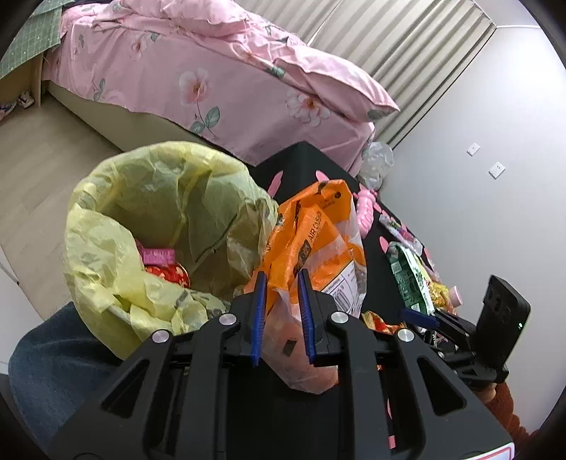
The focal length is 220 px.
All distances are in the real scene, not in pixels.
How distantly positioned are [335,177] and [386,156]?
1646 mm

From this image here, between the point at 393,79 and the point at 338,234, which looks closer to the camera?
the point at 338,234

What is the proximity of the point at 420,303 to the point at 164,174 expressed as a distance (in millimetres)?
391

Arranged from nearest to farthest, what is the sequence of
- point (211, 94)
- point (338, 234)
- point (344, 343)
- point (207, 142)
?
point (344, 343), point (338, 234), point (211, 94), point (207, 142)

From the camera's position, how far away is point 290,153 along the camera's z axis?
1.362 feet

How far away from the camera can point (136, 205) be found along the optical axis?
0.690 feet

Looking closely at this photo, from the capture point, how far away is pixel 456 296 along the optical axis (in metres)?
0.34

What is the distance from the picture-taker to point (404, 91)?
1613 millimetres

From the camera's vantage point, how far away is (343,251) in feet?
0.53

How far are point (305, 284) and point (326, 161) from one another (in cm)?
36.8

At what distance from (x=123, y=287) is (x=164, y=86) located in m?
0.64

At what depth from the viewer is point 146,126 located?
593 millimetres

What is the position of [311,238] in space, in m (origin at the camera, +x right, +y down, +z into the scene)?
(0.020, 0.008, 0.137)

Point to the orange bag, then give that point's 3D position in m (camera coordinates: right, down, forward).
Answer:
(318, 241), at (0.026, 0.010, 0.144)

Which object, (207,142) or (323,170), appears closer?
(323,170)

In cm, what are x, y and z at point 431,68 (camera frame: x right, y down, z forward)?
(151.8, -157.6, 132.7)

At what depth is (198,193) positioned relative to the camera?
25.0cm

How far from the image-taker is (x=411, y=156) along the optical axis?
1.62m
